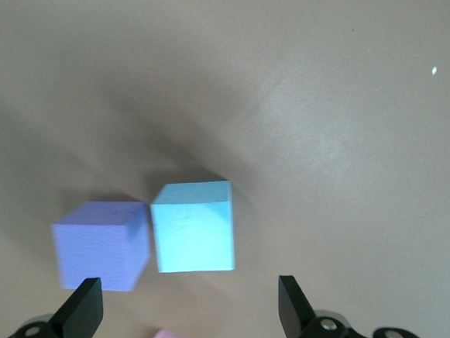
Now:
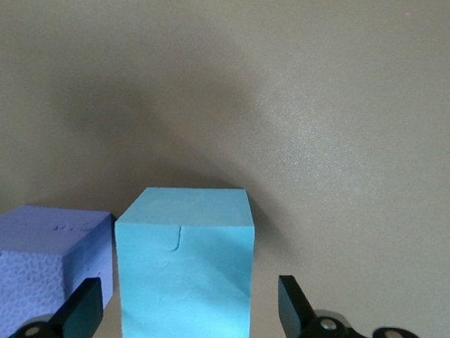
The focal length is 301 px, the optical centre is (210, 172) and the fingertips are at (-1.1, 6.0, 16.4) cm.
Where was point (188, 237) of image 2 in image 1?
[194, 210]
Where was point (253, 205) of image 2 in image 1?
[236, 190]
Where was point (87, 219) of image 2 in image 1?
[132, 206]
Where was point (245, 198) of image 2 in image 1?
[229, 186]
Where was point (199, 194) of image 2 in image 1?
[199, 185]
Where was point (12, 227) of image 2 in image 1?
[87, 213]
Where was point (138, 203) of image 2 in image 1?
[161, 193]
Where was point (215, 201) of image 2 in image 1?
[210, 189]
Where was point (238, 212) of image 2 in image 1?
[224, 194]
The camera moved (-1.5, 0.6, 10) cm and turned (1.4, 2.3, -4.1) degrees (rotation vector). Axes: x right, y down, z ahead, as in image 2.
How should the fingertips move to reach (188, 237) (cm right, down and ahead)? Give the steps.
Match in image 1: (194, 210)
Lens distortion: small
Without the rotation = (194, 210) rotated by (-1.4, -2.3, 4.1) degrees = (179, 216)
Disparity in y = 216 − 237 = -21 px
Pixels from centre = 216 − 172 = 44 px
Depth = (focal length × move down − pixels from centre × move ahead) / disparity = (301 × 0.6 − 44 × 10) / (-21) = (180.6 − 440) / (-21) = -259.4 / (-21) = 12.4 cm
Right of the camera = (x − centre x) × depth / focal length = (188 − 210) × 12.4 / 301 = -0.9 cm
Down from the camera = (y − centre y) × depth / focal length = (237 − 172) × 12.4 / 301 = 2.7 cm
From the fingertips = (right, down, depth) − fingertips = (-0.9, 2.7, 12.4) − (-1.1, 6.0, 16.4) = (0.2, -3.3, -4.0) cm
Would the fingertips close on that exact spot? no
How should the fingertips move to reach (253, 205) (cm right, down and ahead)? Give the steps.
Match in image 1: (236, 190)
Lens distortion: small
Without the rotation = (236, 190) rotated by (-1.4, -2.3, 4.1) degrees = (222, 199)
Disparity in x = 222 − 253 = -31 px
Pixels from centre = 222 − 210 = 12 px
Depth = (focal length × move right − pixels from centre × move ahead) / disparity = (301 × (-1.5) − 12 × 10) / (-31) = (-451.5 − 120) / (-31) = -571.5 / (-31) = 18.4 cm
Right of the camera = (x − centre x) × depth / focal length = (253 − 210) × 18.4 / 301 = 2.6 cm
Down from the camera = (y − centre y) × depth / focal length = (205 − 172) × 18.4 / 301 = 2.0 cm
From the fingertips = (right, down, depth) − fingertips = (2.6, 2.0, 18.4) − (-1.1, 6.0, 16.4) = (3.7, -4.0, 2.0) cm
Would the fingertips close on that exact spot? no
